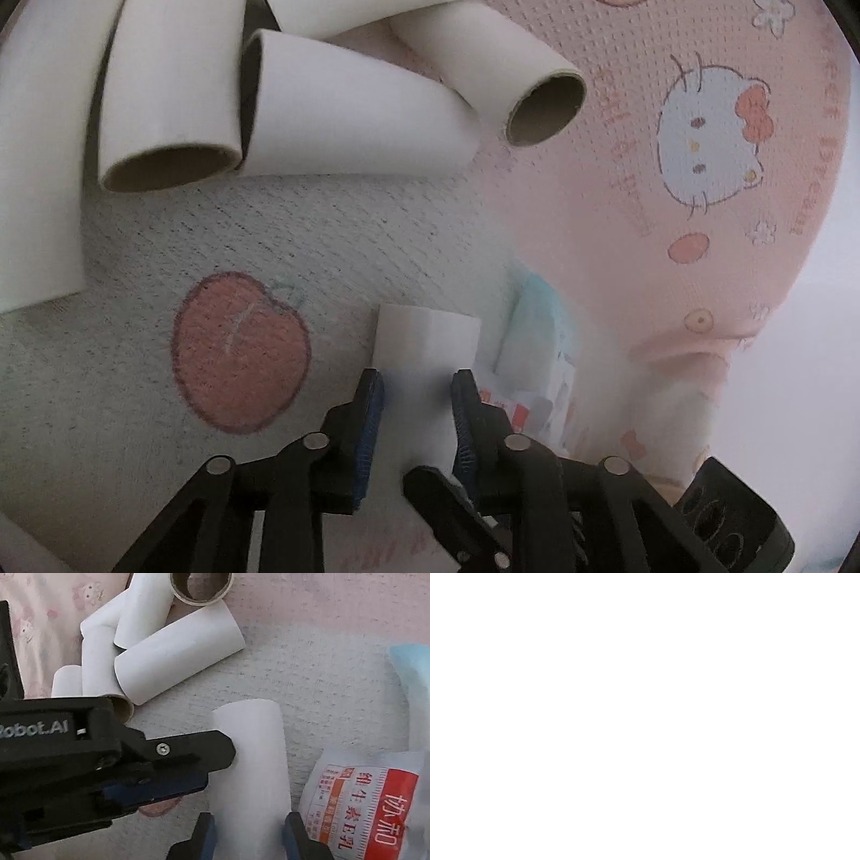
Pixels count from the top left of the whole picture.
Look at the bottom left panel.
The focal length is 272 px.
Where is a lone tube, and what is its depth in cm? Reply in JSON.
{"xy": [250, 786], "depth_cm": 12.3}
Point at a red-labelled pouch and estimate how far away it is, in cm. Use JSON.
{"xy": [369, 812], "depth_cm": 11.7}
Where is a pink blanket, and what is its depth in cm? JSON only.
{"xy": [333, 583], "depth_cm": 19.5}
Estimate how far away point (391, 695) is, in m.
0.164
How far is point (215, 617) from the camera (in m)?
0.182
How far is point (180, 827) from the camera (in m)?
0.174
